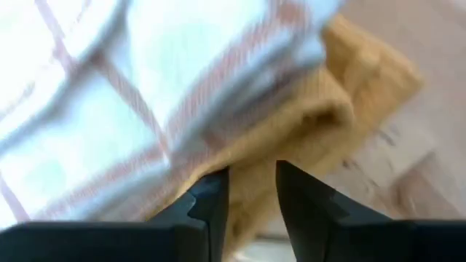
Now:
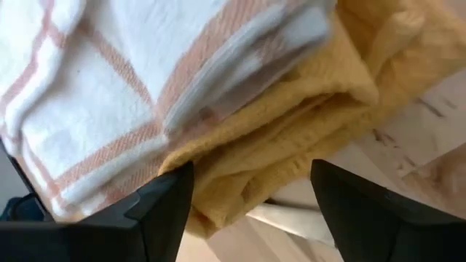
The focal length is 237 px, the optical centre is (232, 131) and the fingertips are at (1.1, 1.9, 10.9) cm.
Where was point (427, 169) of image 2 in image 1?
[388, 191]
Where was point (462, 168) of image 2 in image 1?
[415, 187]
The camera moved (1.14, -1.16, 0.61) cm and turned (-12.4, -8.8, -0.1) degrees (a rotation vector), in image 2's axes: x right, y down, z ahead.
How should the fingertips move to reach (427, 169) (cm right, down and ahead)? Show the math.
Match in image 1: (388, 191)
Lens distortion: small
Without the rotation = (388, 191) rotated by (12.4, 8.8, 0.1) degrees = (440, 143)
Parallax in y = 143 − 169 = -26 px
Pixels from centre = 143 − 131 = 12 px
Depth = (focal length × move down − pixels from centre × move ahead) ÷ parallax = (237 × (-1.16) − 12 × 0.61) ÷ (-26) = (-274.92 − 7.32) ÷ (-26) = -282.24 ÷ (-26) = 10.9 cm
Right of the camera = (x − centre x) × depth ÷ focal length = (427 − 232) × 10.9 ÷ 237 = 9.0 cm
Down from the camera = (y − centre y) × depth ÷ focal length = (169 − 131) × 10.9 ÷ 237 = 1.7 cm
Offset = (right, down, depth) − fingertips = (9.0, 1.7, 10.9) − (1.1, 1.9, 10.9) = (7.9, -0.2, 0.0) cm
Would the fingertips close on that exact spot? no
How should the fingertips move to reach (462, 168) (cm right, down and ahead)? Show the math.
Match in image 1: (415, 187)
Lens distortion: small
Without the rotation = (415, 187) rotated by (12.4, 8.8, 0.1) degrees = (474, 139)
Parallax in y = 139 − 168 = -29 px
Pixels from centre = 139 − 131 = 8 px
Depth = (focal length × move down − pixels from centre × move ahead) ÷ parallax = (237 × (-1.16) − 8 × 0.61) ÷ (-29) = (-274.92 − 4.88) ÷ (-29) = -279.8 ÷ (-29) = 9.6 cm
Right of the camera = (x − centre x) × depth ÷ focal length = (462 − 232) × 9.6 ÷ 237 = 9.3 cm
Down from the camera = (y − centre y) × depth ÷ focal length = (168 − 131) × 9.6 ÷ 237 = 1.5 cm
Offset = (right, down, depth) − fingertips = (9.3, 1.5, 9.6) − (1.1, 1.9, 10.9) = (8.2, -0.4, -1.3) cm
Would the fingertips close on that exact spot? no
